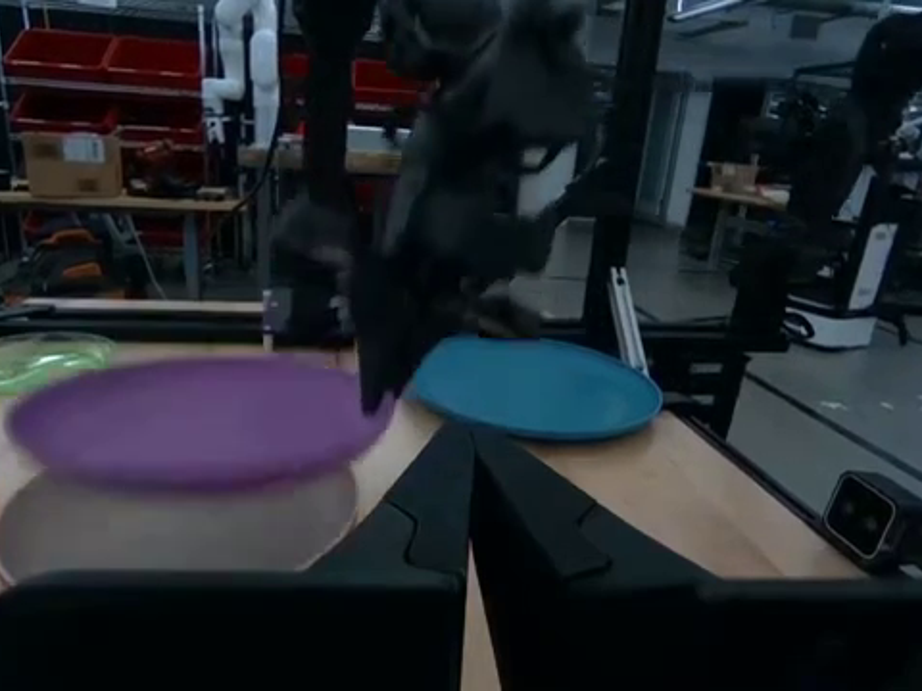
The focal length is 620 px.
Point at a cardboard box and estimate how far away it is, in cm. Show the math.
Location: (73, 162)
Edge pixels: (72, 135), (72, 196)
Apparent size = 196 - 135 = 61 px
Physical size: about 28.5 cm
Distance = focal length * physical size / apparent size = 620 * 28.5 / 61 = 289.7 cm
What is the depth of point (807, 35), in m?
4.791
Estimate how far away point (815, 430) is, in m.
2.695
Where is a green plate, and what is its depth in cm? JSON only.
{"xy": [8, 365], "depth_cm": 62.8}
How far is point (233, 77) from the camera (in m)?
2.727
